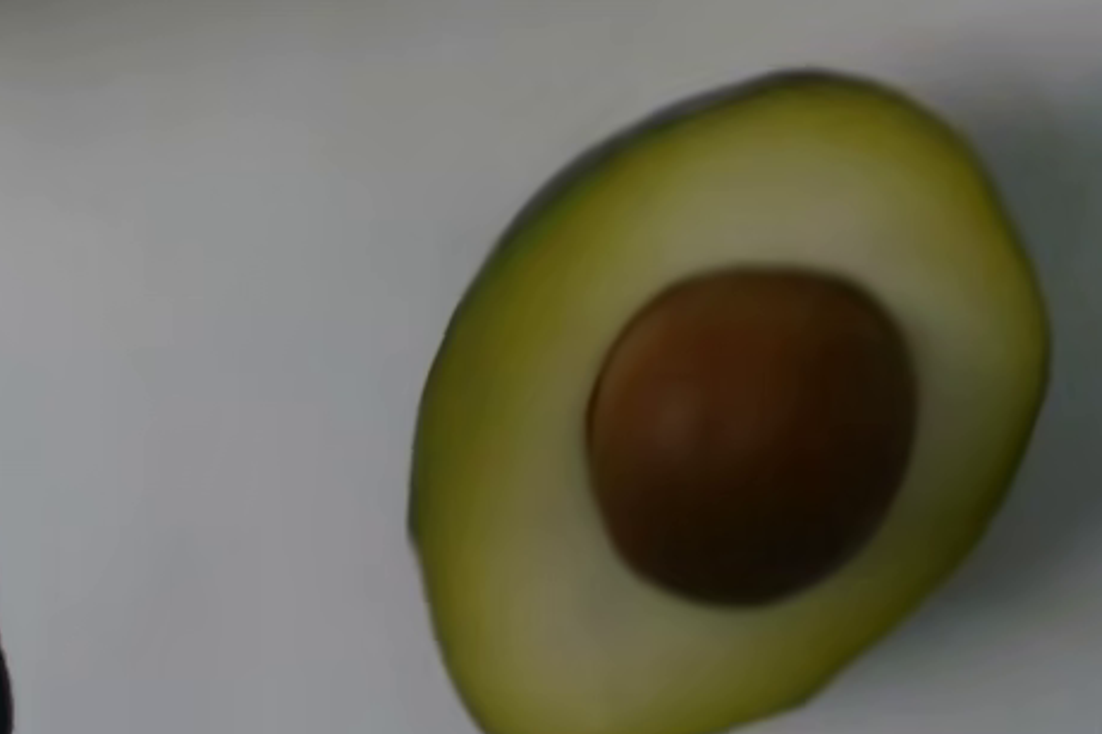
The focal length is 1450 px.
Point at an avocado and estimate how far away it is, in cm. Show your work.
Location: (735, 386)
Endpoints: (408, 515), (1041, 304)
Size in the image = √((1041 - 408)² + (515 - 304)²) = 667 px
Real size ≈ 7.8 cm
Distance from the camera = focal length · real size / size in the image = 1450 · 7.8 / 667 = 17.0 cm
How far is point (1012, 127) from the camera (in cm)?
20.0
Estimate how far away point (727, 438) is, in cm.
15.7
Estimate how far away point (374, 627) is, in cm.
21.9
